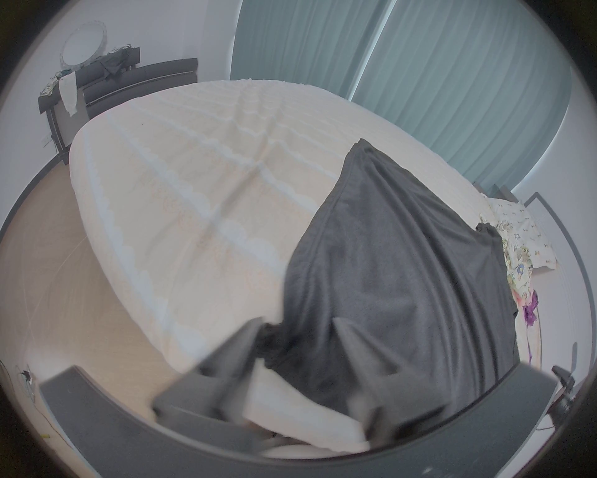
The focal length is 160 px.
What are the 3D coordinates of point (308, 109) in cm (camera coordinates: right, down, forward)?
(3.1, -38.2, 39.8)

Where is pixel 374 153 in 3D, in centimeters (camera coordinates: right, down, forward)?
(15.4, -17.0, 28.3)

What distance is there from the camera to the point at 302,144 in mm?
239

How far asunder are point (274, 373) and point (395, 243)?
0.16 metres

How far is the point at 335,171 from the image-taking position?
0.21m

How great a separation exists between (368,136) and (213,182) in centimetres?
44.6

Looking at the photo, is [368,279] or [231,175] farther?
[231,175]

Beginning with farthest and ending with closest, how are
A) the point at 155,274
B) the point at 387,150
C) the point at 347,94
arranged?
the point at 347,94, the point at 387,150, the point at 155,274

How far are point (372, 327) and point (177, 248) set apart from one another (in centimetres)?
15.2

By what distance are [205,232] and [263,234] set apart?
0.149 ft

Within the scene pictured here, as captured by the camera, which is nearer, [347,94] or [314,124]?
[314,124]

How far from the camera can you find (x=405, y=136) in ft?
2.34

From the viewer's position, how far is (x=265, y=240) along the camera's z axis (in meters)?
0.12

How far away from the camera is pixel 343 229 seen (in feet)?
0.47

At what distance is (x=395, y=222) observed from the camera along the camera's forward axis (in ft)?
0.57

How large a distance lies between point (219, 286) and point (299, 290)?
0.172 ft

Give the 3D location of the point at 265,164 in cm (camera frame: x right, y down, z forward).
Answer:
(-3.9, -8.8, 17.9)

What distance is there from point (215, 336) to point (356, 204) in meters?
0.17

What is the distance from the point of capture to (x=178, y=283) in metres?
0.09

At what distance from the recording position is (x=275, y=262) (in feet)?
0.38

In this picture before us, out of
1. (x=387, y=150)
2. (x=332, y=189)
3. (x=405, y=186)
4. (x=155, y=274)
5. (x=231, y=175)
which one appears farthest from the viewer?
(x=387, y=150)

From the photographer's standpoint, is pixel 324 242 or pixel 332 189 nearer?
pixel 324 242

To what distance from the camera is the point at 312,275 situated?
0.11m
